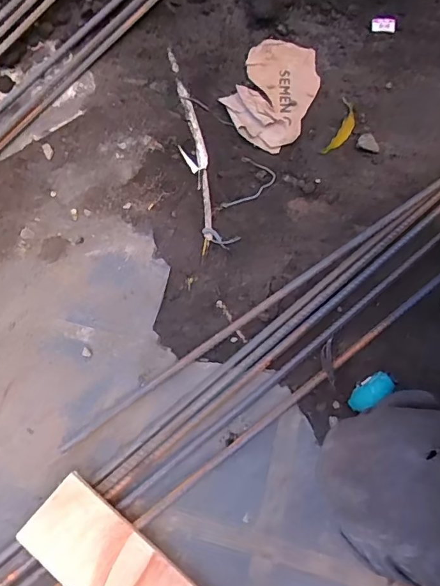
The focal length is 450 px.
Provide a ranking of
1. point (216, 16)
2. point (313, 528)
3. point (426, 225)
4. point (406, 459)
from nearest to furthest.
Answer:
point (406, 459) → point (313, 528) → point (426, 225) → point (216, 16)

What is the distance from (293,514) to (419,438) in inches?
14.77

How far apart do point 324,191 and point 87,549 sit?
2.103 ft

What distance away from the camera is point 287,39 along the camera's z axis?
32.24 inches

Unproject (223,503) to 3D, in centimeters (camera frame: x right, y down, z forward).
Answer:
(0.5, 29.9, 65.1)

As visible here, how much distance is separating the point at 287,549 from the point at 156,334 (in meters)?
0.355

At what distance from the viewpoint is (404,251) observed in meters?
0.709

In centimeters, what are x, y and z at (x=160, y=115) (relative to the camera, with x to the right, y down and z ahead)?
(-10.1, -30.4, 75.2)

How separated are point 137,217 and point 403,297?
0.449m

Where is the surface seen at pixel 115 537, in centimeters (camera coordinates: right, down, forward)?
(-13.7, 31.9, 59.9)

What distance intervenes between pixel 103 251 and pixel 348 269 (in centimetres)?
40.3

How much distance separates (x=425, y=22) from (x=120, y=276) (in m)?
0.753

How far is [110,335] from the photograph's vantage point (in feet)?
2.351

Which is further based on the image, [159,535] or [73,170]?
[73,170]

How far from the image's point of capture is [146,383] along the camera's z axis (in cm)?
69.4

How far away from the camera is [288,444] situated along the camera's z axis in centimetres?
66.9

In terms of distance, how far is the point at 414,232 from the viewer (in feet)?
2.365

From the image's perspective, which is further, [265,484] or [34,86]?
[34,86]

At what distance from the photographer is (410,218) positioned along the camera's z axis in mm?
719

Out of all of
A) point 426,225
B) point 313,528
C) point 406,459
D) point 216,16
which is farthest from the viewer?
point 216,16

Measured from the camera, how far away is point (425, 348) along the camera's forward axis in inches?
27.76

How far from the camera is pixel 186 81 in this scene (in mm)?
776

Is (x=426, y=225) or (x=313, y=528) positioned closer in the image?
(x=313, y=528)
